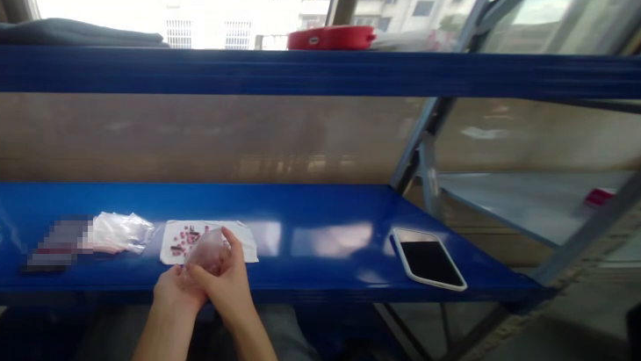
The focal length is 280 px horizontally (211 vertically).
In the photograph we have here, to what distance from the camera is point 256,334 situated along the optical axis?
0.316 meters

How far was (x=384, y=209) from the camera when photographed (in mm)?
953

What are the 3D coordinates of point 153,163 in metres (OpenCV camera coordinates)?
(-0.623, -0.081, 0.958)

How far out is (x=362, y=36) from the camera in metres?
0.281

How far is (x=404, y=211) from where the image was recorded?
3.058ft

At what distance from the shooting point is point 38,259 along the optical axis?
1.109 ft

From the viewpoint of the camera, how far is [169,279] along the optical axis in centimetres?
32.9

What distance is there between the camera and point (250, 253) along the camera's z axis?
50.1cm

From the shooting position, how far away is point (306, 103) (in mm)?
893

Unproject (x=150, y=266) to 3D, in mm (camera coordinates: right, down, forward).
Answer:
(-274, 199, 428)

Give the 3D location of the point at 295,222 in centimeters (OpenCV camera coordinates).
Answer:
(-8.8, 19.5, 105.2)

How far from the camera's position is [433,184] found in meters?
0.839
